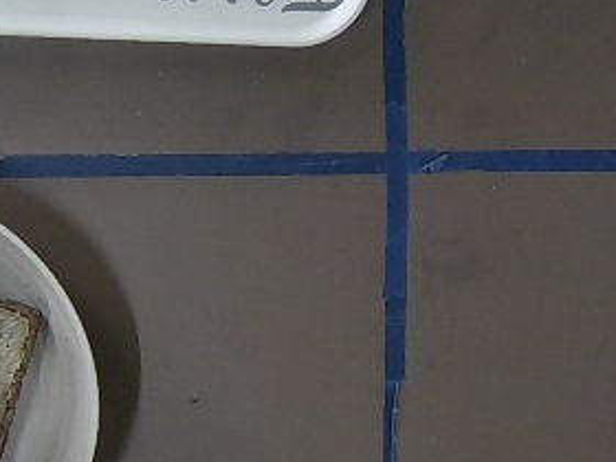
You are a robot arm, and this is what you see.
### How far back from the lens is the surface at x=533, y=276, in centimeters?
~46.7 cm

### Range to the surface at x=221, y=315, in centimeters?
~47.1 cm

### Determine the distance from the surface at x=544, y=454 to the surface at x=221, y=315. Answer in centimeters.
~16.7 cm

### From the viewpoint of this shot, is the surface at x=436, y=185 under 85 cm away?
yes

